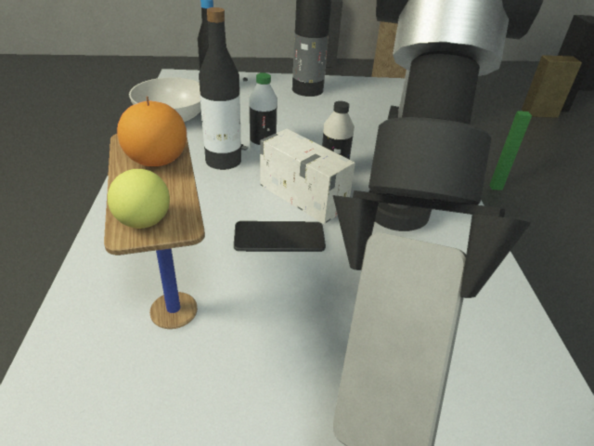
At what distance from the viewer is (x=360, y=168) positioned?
999 mm

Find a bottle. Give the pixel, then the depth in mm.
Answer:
(220, 98), 870 mm

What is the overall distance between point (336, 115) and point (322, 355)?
18.66 inches

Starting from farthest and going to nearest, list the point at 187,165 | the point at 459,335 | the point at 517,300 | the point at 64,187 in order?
the point at 64,187
the point at 517,300
the point at 459,335
the point at 187,165

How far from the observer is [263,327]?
0.656 metres

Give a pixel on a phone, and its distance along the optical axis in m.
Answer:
[278,236], 0.799 m

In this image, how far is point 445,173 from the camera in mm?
279

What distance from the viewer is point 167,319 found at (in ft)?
2.129

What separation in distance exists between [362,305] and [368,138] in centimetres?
81.9

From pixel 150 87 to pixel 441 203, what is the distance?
1018mm

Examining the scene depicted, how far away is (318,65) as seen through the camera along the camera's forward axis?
1227 mm

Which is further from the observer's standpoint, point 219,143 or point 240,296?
point 219,143

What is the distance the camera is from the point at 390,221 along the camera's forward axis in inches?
32.60

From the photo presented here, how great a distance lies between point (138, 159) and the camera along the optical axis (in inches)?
20.35

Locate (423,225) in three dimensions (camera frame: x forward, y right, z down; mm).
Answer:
(846, 229, 4)

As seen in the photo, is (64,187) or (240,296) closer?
(240,296)

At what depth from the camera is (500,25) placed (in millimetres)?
287

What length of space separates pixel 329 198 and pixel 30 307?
124.4cm

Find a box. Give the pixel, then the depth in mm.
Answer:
[304, 174], 821 mm

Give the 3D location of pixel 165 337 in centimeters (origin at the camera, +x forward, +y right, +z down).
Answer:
(63.4, -17.8, 15.5)
